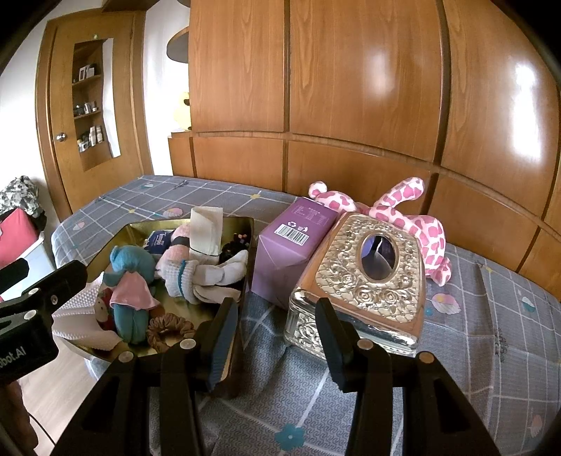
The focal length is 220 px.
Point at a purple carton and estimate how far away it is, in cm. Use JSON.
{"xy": [291, 253], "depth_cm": 22.2}
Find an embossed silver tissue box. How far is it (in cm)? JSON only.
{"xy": [365, 281], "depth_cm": 17.3}
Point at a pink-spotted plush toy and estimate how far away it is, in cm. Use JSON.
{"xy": [429, 235], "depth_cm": 24.5}
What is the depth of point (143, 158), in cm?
166.5
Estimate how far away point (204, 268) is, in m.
0.274
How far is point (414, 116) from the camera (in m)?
0.337
